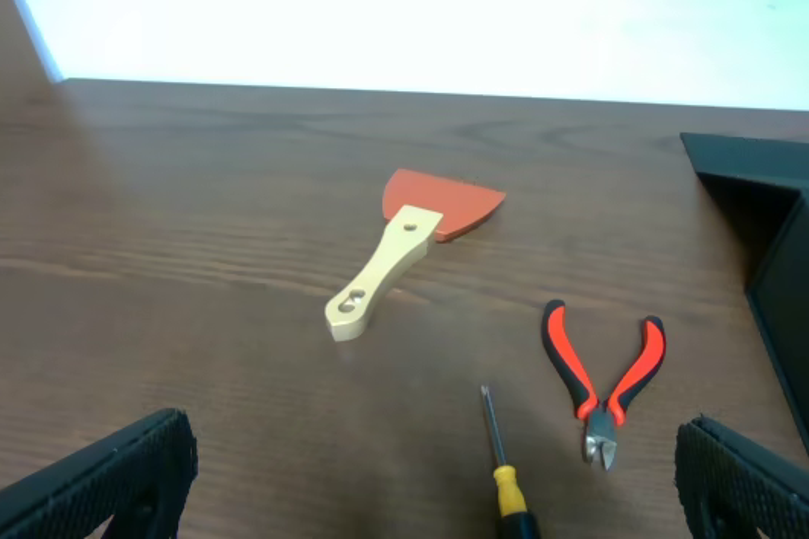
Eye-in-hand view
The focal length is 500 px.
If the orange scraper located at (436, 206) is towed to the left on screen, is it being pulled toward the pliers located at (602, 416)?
no
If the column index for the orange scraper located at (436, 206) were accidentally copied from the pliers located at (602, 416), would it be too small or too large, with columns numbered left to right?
too large
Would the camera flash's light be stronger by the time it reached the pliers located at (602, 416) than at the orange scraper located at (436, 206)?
yes
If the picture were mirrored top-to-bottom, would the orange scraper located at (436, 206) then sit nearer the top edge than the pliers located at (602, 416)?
no
